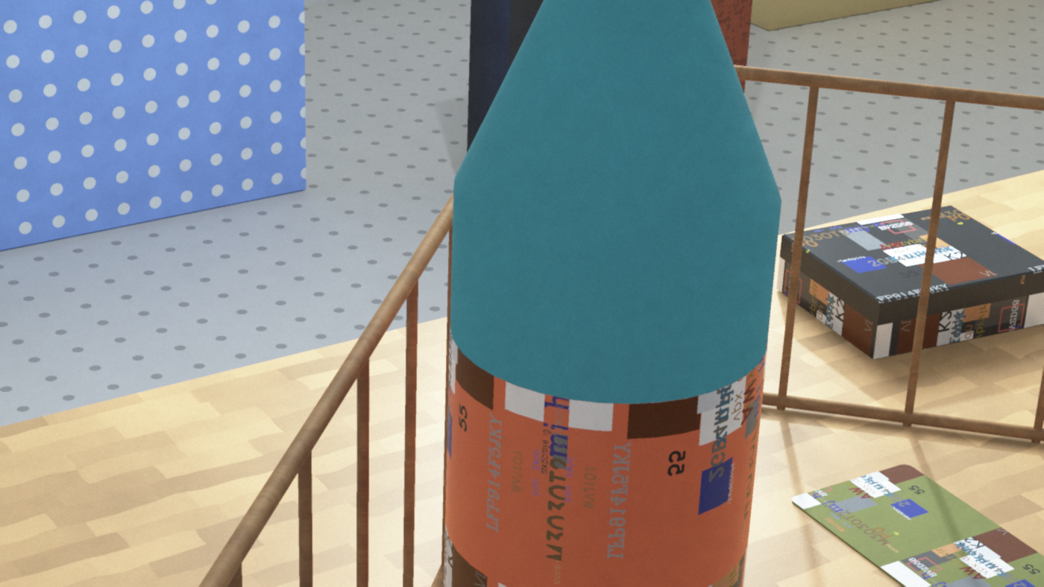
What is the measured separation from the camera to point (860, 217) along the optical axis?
3.078ft

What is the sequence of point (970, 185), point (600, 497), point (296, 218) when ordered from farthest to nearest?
1. point (970, 185)
2. point (296, 218)
3. point (600, 497)

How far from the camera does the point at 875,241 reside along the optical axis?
0.847 meters

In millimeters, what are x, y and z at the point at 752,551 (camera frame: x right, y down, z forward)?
(77, 86, 674)

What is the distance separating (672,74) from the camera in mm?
434

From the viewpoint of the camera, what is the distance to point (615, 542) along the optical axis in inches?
18.28

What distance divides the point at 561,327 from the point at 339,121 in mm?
2974

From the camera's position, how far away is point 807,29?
394.2 centimetres

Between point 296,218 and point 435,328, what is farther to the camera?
point 296,218

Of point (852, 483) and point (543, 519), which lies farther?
point (852, 483)

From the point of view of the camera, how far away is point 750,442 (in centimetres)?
47.7

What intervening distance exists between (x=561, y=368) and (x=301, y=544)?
0.079 meters

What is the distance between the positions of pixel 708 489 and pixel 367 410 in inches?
3.81

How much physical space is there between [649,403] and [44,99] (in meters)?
2.476

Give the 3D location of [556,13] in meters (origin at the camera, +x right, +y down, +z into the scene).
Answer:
(0.008, -0.061, 0.440)

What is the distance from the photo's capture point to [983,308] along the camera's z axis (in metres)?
0.820

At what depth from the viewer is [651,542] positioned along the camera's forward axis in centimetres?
46.6
